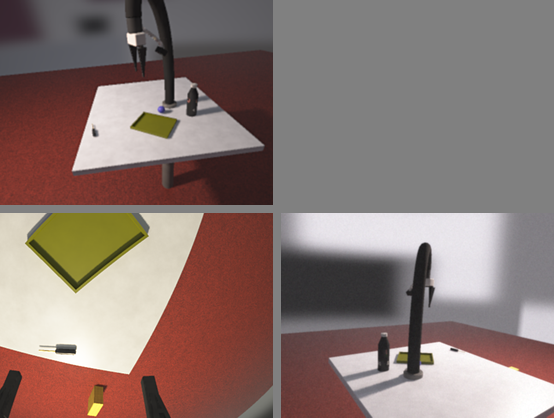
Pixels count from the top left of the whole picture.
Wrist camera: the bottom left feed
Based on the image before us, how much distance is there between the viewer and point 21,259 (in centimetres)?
29.2

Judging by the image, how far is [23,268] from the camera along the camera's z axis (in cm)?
30.3

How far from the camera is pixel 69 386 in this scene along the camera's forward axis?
1625 millimetres

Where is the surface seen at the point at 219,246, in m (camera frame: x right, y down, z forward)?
(0.669, -0.522, 1.151)

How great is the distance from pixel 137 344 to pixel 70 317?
197mm

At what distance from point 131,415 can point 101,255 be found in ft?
7.91

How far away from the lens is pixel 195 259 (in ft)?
3.85

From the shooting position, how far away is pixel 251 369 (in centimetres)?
220.0

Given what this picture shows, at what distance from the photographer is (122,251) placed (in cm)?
33.1

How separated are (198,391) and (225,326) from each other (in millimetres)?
1079

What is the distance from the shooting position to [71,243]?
0.30 m

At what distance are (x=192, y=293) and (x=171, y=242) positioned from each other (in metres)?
1.03

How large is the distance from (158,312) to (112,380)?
145.5cm

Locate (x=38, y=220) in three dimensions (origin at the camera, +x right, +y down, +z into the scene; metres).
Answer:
(-0.182, -0.197, 0.263)

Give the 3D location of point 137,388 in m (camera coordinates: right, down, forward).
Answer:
(0.040, 0.813, 1.814)

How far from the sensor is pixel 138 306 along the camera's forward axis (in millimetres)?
410

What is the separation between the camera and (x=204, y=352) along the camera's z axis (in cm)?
170.1
